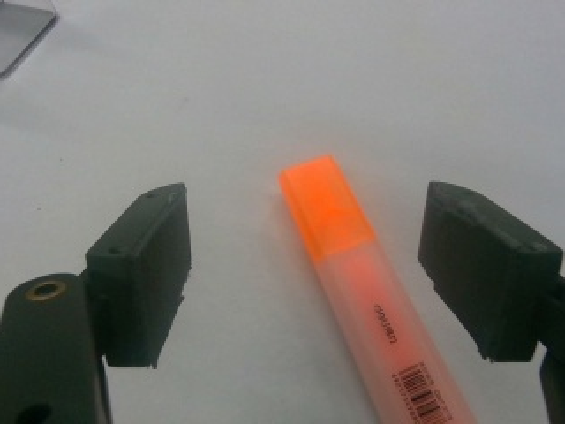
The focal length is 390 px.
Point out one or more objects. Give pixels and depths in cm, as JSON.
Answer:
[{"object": "orange highlighter", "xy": [362, 292], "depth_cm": 12.6}]

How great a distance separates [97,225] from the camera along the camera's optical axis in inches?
6.23

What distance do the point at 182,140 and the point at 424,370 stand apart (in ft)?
0.445

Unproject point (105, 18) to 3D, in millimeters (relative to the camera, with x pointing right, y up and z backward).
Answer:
(-105, 115, -225)

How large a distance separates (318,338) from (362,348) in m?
0.018

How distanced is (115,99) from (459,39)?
0.183 m

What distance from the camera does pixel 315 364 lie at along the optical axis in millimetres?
130

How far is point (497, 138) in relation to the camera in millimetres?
173

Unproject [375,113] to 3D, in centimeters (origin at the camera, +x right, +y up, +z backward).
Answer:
(4.4, 4.6, -18.2)

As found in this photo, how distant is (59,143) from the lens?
18.0 centimetres

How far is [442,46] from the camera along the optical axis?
202 millimetres

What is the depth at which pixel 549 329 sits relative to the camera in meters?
0.068

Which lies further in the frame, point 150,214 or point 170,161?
point 170,161

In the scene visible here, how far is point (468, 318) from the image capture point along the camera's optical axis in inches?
3.28

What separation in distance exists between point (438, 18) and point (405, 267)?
150 mm

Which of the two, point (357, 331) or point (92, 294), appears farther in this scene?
point (357, 331)

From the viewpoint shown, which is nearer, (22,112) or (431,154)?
(431,154)

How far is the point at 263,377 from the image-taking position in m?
0.128
